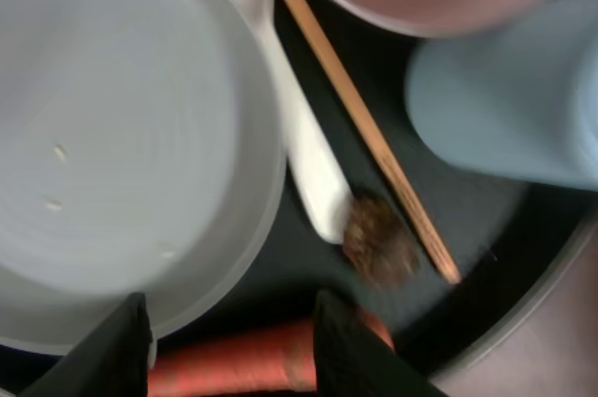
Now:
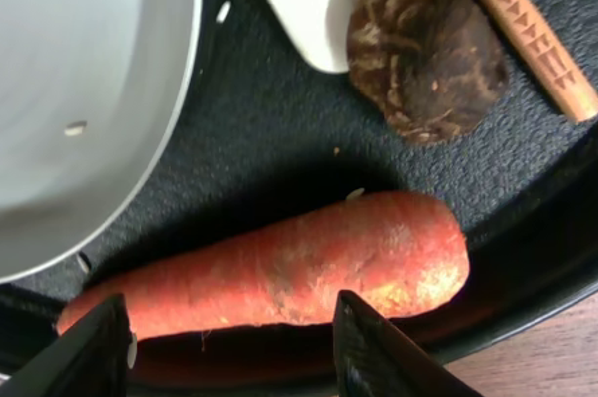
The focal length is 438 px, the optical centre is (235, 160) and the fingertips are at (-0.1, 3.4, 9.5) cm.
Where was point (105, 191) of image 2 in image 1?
[184, 292]
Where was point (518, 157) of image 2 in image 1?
[422, 299]
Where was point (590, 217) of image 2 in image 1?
[456, 336]
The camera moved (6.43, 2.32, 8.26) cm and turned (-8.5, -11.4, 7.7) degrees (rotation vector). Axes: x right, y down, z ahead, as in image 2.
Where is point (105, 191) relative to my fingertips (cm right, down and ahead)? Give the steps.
Match in image 1: (184, 292)
Lens distortion: small
Without the rotation = (184, 292) rotated by (8.5, 11.4, -7.7) degrees = (285, 223)
Shift in x = 285 - 105 = 180 px
Pixels from centre = 285 - 235 = 50 px
Depth = (focal length * move right - pixels from centre * move ahead) / shift = (438 * 6.43 - 50 * 8.26) / 180 = (2816.34 - 413) / 180 = 2403.34 / 180 = 13.4 cm
Right of the camera = (x - centre x) * depth / focal length = (105 - 235) * 13.4 / 438 = -4.0 cm
Down from the camera = (y - centre y) * depth / focal length = (191 - 160) * 13.4 / 438 = 0.9 cm
Offset = (right, down, depth) - fingertips = (-4.0, 0.9, 13.4) - (-0.1, 3.4, 9.5) = (-3.9, -2.5, 3.9) cm
Between the fingers? no
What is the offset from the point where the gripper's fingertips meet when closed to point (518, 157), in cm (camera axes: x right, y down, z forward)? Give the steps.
Match in image 1: (422, 299)
Lens distortion: small
Without the rotation = (422, 299) rotated by (8.5, 11.4, -7.7) degrees = (542, 208)
Shift in y = 208 - 157 = 51 px
Pixels from centre = 208 - 160 = 48 px
Depth = (focal length * move down - pixels from centre * move ahead) / shift = (438 * 2.32 - 48 * 8.26) / 51 = (1016.16 - 396.48) / 51 = 619.68 / 51 = 12.2 cm
Right of the camera = (x - centre x) * depth / focal length = (518 - 235) * 12.2 / 438 = 7.9 cm
Down from the camera = (y - centre y) * depth / focal length = (157 - 160) * 12.2 / 438 = -0.1 cm
Offset = (right, down, depth) - fingertips = (7.9, -0.1, 12.2) - (-0.1, 3.4, 9.5) = (8.0, -3.5, 2.7) cm
Between the fingers? no
